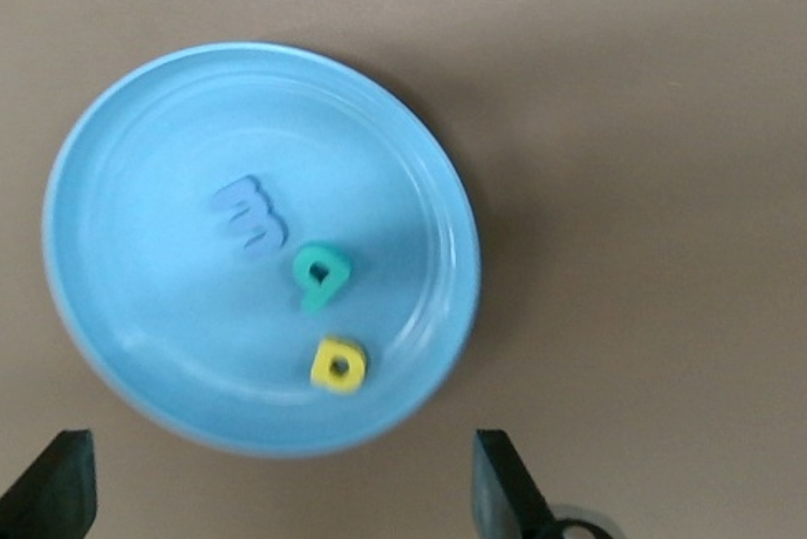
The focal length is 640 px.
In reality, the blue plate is 0.20 m wide.
